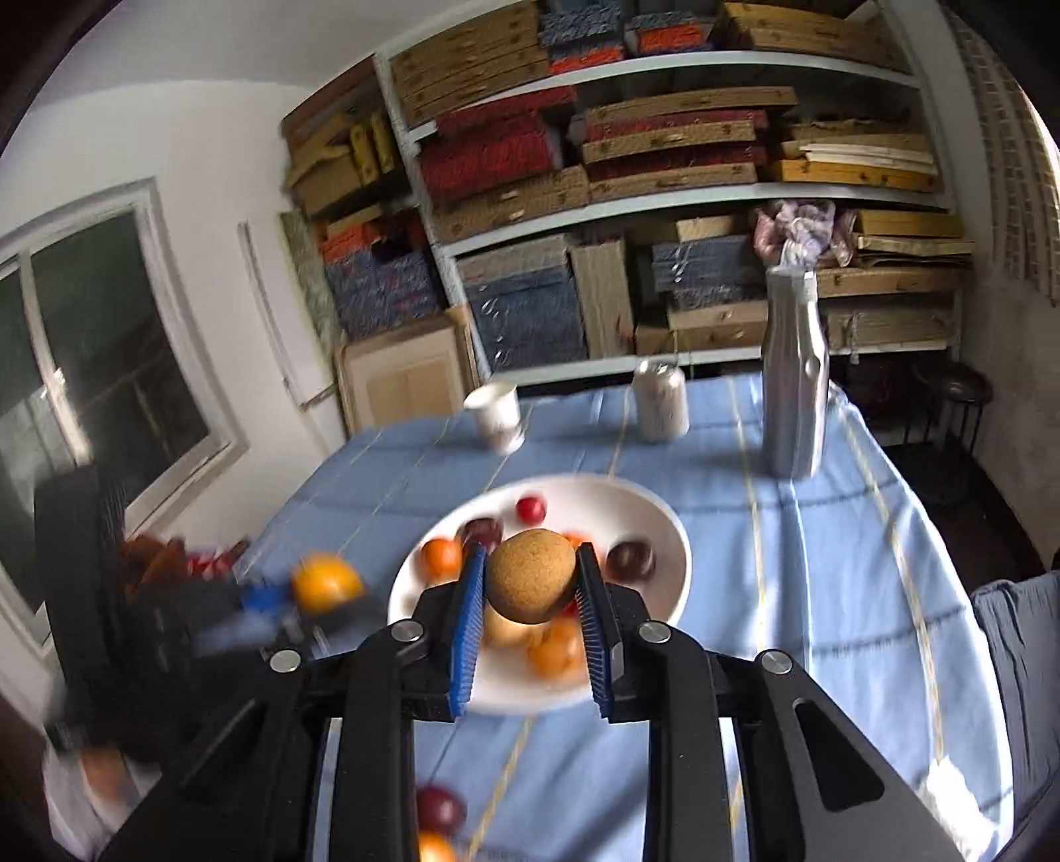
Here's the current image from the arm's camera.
What would you say the width of the round tan fruit is (centimetres)? Round it. Answer in JSON.
Answer:
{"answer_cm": 2}
I'd like to know which is nearer the camera: the round tan fruit or the plate. Answer in JSON.
Answer:
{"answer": "round tan fruit"}
